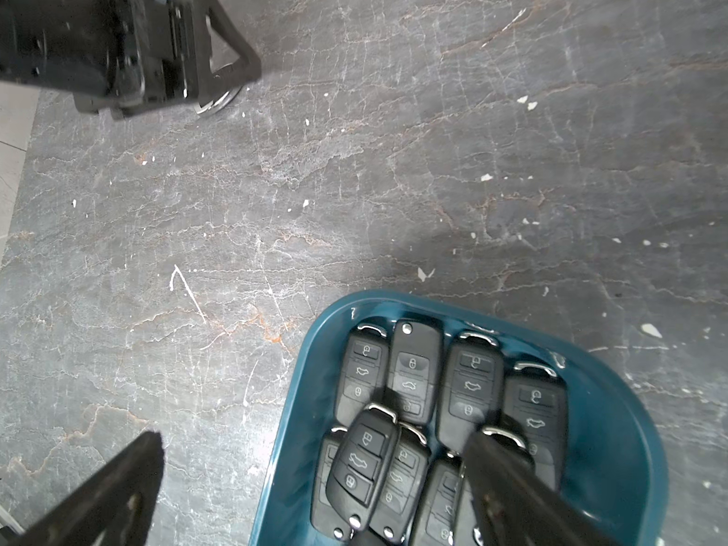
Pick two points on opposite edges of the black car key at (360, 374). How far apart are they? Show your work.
Real size ≈ 3.1 cm
Opposite edges: (341, 371), (385, 379)
Size in the image = √((385 − 341)² + (379 − 371)²) = 45 px
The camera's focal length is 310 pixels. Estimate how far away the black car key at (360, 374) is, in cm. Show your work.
Distance = focal length × real size / size in the image = 310 × 3.1 / 45 = 21.4 cm
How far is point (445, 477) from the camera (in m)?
0.195
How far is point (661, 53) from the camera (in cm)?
18.5
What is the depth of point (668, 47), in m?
0.184
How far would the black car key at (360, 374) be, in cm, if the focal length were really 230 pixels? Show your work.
Distance = focal length × real size / size in the image = 230 × 3.1 / 45 = 15.8 cm
